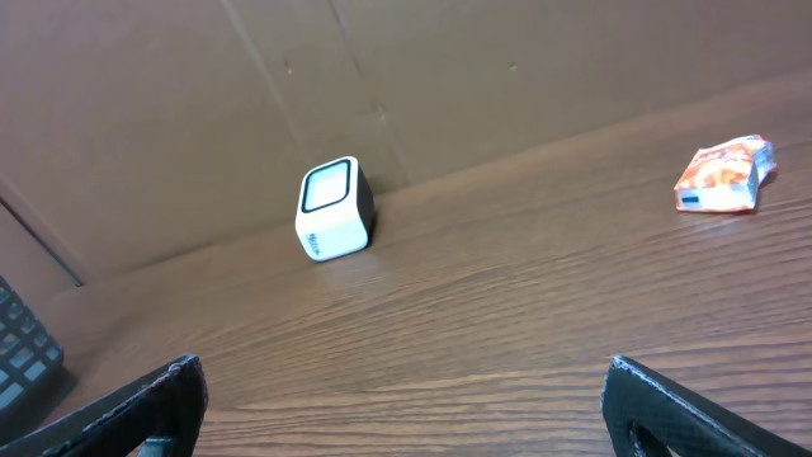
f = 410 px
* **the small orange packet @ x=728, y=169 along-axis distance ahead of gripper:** 0.245 m
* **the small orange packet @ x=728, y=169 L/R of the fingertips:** right
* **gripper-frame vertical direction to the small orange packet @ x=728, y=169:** down
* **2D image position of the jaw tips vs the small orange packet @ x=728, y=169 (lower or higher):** lower
